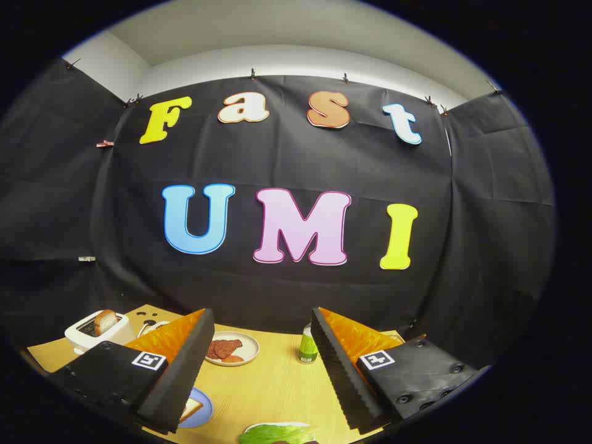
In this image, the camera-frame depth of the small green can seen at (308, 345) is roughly 46cm.
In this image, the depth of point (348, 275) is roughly 74cm.
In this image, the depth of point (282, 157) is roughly 74cm.
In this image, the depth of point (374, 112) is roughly 75cm.
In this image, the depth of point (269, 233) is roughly 74cm.
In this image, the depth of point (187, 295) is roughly 73cm.
